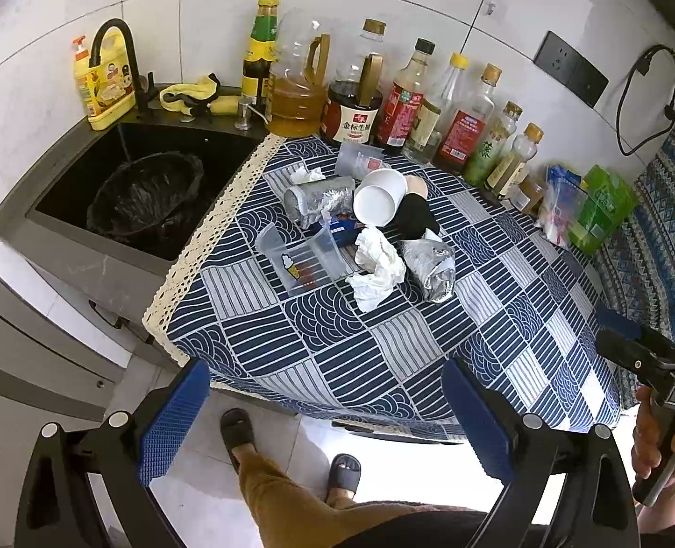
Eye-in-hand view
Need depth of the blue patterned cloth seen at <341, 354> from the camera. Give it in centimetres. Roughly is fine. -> Depth: 30 cm.
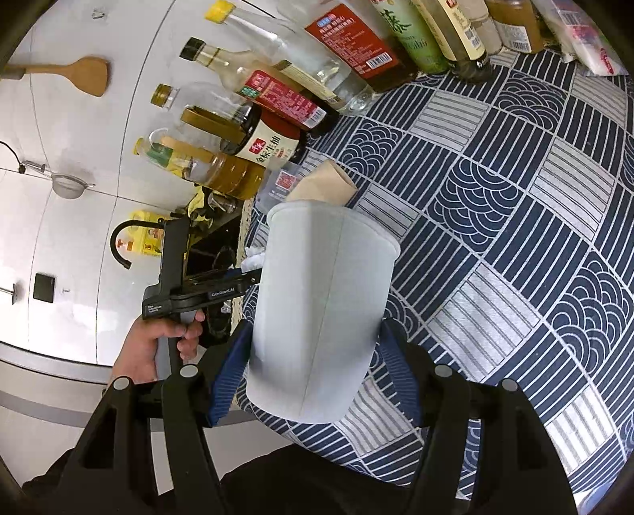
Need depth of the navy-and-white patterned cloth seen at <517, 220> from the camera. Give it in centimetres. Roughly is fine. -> Depth: 15 cm.
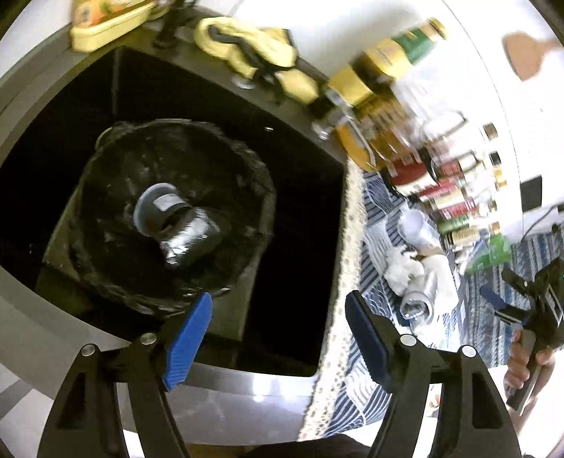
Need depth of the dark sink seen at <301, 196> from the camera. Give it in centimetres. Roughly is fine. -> Depth: 40 cm.
